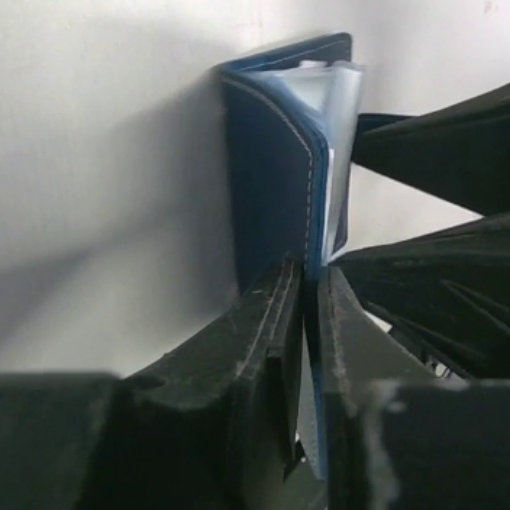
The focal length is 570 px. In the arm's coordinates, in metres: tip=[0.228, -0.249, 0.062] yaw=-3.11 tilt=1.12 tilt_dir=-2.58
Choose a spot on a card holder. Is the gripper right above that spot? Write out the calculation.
Card holder: pixel (280, 147)
Where the gripper would land: (158, 225)
Error right in the image ≈ 0.022 m
Error up in the image ≈ 0.024 m
Image right, in the arm's axes = (cos(yaw), sin(yaw)) = (cos(-3.11), sin(-3.11)) = (-1.000, -0.032)
Image up, in the arm's axes = (-sin(yaw), cos(yaw)) = (0.032, -1.000)
Move = error right × image right + error up × image up = 0.022 × (-1.000, -0.032) + 0.024 × (0.032, -1.000) = (-0.021, -0.025) m
New position = tip + move = (0.228, -0.249) + (-0.021, -0.025) = (0.207, -0.274) m
Length of the move = √((-0.021)² + (-0.025)²) = 0.033 m
Lined up (within 0.02 m)? 0.033 ≥ 0.02, so no
